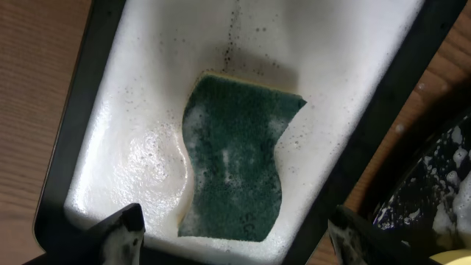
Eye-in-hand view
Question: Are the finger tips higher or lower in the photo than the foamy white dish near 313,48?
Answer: lower

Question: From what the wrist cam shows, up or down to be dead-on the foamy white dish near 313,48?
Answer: up

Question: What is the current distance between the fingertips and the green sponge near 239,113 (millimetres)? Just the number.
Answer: 74

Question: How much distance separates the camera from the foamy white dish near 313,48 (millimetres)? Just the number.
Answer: 167

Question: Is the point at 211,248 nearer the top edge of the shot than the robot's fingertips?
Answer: no

